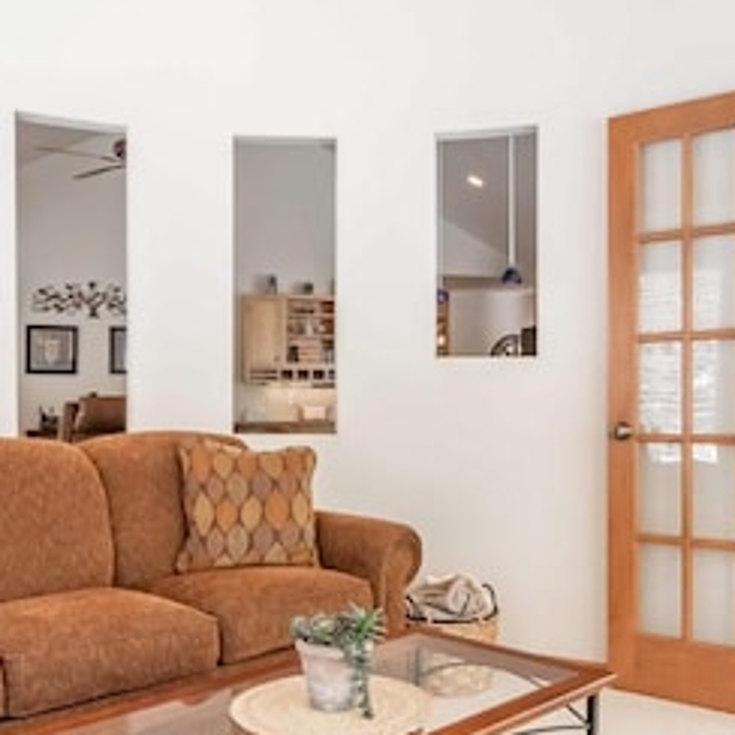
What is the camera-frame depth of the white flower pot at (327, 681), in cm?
185.7
